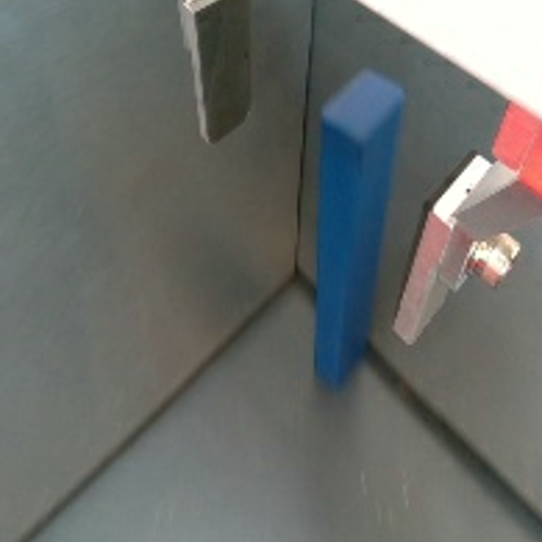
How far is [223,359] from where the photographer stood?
29.8 cm

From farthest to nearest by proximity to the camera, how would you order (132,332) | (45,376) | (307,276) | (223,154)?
(307,276) > (223,154) > (132,332) > (45,376)

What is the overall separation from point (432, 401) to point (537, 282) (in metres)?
0.08

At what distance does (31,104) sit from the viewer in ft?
0.79

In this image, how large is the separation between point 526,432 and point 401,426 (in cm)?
6.9

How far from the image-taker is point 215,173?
0.958ft

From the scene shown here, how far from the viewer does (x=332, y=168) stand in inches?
7.30

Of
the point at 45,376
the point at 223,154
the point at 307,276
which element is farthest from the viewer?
the point at 307,276

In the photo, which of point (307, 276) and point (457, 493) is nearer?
point (457, 493)

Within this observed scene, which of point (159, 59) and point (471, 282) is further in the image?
point (159, 59)

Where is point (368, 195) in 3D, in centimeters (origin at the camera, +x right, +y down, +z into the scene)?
(4.3, -2.5, 19.2)

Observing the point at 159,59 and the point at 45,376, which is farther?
the point at 159,59

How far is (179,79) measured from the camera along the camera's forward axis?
0.28 m

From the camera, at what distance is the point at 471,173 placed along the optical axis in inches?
4.24

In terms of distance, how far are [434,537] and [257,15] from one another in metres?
0.27

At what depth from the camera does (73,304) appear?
0.825 feet

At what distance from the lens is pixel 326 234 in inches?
8.23

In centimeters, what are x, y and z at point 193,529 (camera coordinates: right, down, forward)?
(-4.4, 11.1, 24.4)

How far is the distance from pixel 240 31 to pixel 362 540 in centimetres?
20.3

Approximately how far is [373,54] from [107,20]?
170 millimetres

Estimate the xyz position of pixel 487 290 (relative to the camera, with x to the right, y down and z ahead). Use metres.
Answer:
(0.125, 0.008, 0.247)

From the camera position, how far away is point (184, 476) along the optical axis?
259 mm

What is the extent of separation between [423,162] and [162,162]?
0.16 m
